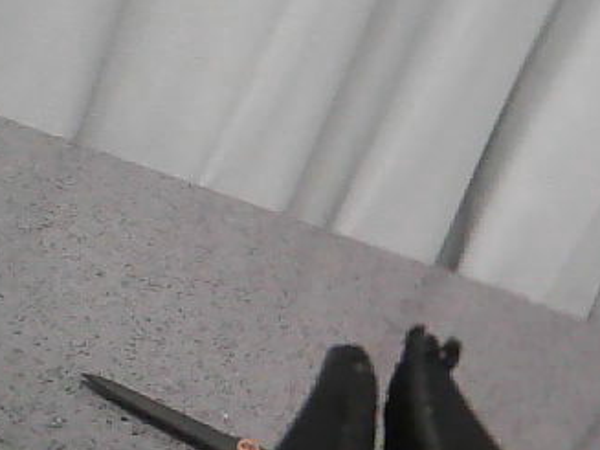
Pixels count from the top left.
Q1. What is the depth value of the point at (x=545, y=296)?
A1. Around 75.2 cm.

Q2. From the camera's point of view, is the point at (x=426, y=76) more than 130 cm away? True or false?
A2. False.

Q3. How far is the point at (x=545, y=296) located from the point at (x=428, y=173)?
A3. Around 16.0 cm.

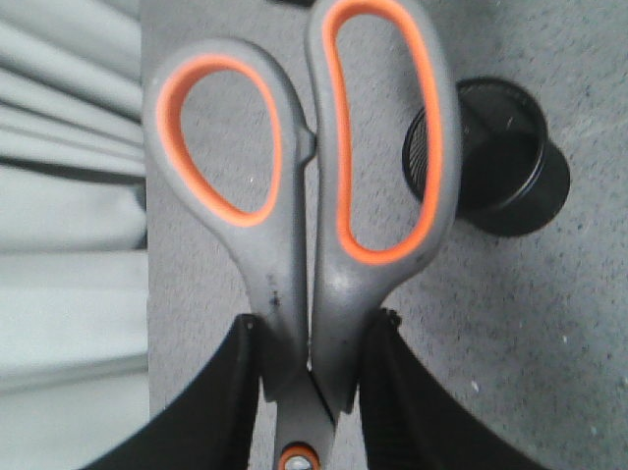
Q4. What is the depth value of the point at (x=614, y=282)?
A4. Around 32.5 cm.

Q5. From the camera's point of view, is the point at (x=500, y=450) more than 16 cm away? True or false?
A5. False.

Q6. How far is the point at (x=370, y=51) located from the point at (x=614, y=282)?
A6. Around 30.0 cm.

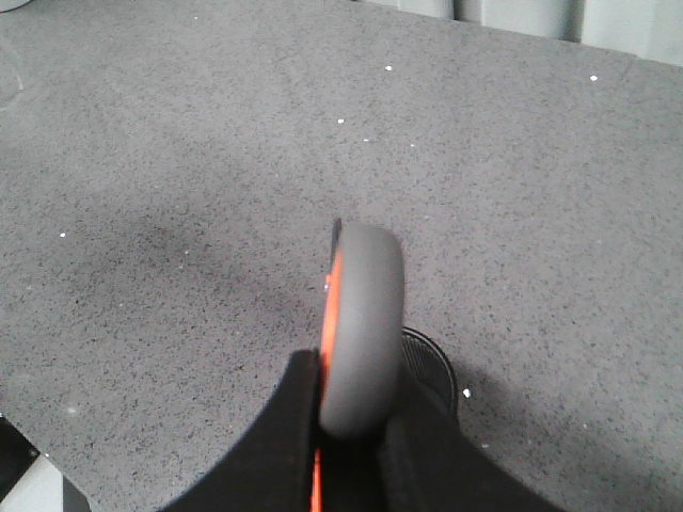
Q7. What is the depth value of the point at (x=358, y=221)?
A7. Around 51.5 cm.

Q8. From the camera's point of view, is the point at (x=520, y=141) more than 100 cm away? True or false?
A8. False.

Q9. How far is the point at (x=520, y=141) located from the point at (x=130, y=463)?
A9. Around 46.0 cm.

